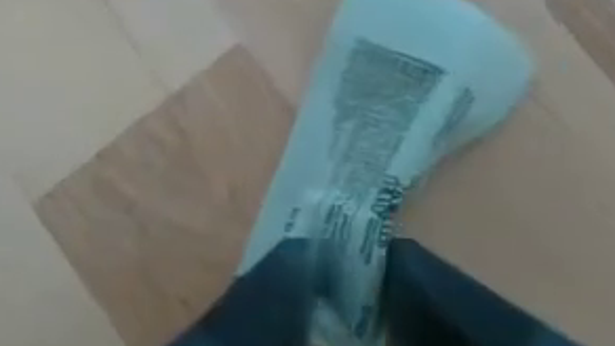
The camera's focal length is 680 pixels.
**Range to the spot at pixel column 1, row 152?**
about 11.6 cm

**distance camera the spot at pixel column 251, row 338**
about 7.1 cm

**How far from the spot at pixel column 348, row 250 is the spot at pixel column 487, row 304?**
about 2.7 cm

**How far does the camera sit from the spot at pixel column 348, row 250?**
about 10.4 cm

